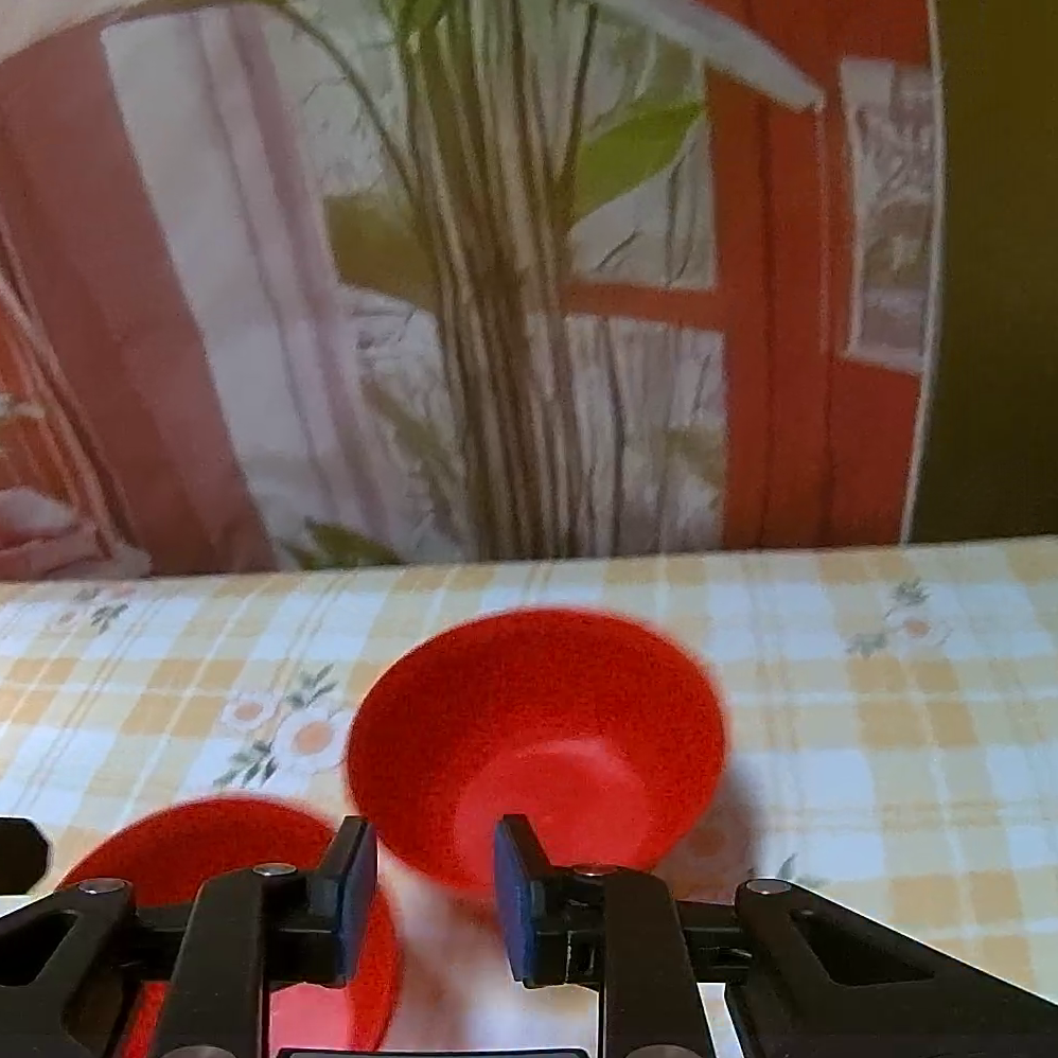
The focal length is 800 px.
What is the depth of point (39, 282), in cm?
41.3
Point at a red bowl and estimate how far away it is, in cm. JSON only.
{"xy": [584, 722], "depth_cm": 28.8}
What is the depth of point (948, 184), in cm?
26.2
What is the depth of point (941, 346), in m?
0.317
